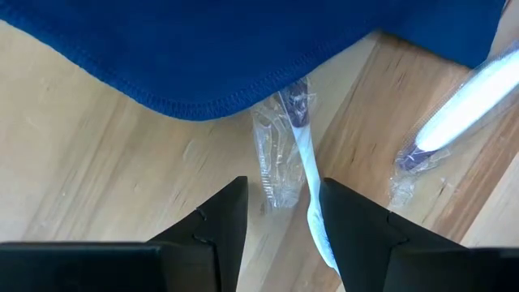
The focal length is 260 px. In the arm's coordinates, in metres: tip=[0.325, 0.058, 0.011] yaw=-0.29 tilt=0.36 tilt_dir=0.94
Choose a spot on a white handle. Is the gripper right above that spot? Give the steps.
White handle: at (312, 203)
Where the gripper would land: (284, 193)
Error right in the image: about 0.012 m
Error up in the image: about -0.004 m
Image right, in the arm's axes = (cos(yaw), sin(yaw)) = (cos(-0.29), sin(-0.29)) = (0.958, -0.286)
Image up, in the arm's axes = (-sin(yaw), cos(yaw)) = (0.286, 0.958)
Move = error right * image right + error up * image up = 0.012 * (0.958, -0.286) + (-0.004) * (0.286, 0.958) = (0.010, -0.007) m
New position = tip + move = (0.325, 0.058) + (0.010, -0.007) = (0.335, 0.051) m
Length of the move = sqrt(0.010^2 + (-0.007)^2) = 0.012 m
Lined up (within 0.02 m)? 0.012 < 0.02, so yes
